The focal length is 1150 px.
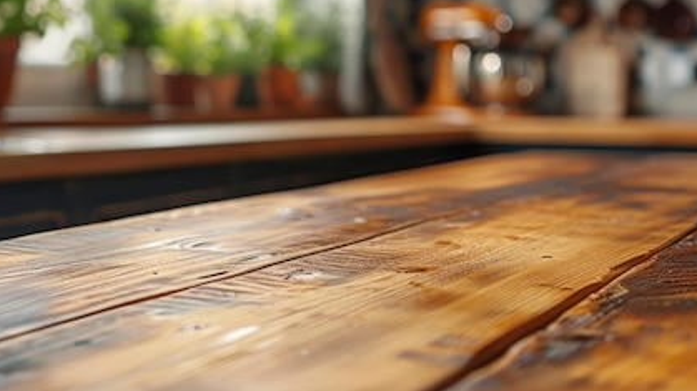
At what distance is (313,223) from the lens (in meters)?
1.07

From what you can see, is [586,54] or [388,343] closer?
[388,343]

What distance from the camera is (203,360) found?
0.54 metres

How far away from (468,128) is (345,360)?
2598 mm

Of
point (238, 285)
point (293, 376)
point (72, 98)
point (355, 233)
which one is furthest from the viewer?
point (72, 98)

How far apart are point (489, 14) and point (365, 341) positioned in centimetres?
298

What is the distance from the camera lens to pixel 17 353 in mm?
553

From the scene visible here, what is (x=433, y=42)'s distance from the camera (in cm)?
361

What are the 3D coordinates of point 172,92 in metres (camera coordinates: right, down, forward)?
(-0.46, -0.27, 3.01)

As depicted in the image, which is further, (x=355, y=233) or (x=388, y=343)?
(x=355, y=233)

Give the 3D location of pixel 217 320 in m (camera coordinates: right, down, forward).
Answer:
(-0.07, 0.07, 0.63)

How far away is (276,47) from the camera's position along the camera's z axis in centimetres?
339

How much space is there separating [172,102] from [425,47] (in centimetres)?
120

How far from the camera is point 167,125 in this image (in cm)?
269

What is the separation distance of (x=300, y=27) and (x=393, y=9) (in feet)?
1.46

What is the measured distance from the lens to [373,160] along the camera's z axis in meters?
2.66

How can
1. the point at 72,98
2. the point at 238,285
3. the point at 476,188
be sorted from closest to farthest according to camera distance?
the point at 238,285 < the point at 476,188 < the point at 72,98

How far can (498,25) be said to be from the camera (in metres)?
3.50

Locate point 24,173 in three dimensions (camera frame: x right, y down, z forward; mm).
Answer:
(-459, -31, 1615)

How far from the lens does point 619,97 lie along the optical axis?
11.8 feet

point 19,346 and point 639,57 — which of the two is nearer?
point 19,346

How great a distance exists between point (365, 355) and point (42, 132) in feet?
5.93

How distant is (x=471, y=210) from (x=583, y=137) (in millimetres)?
1878
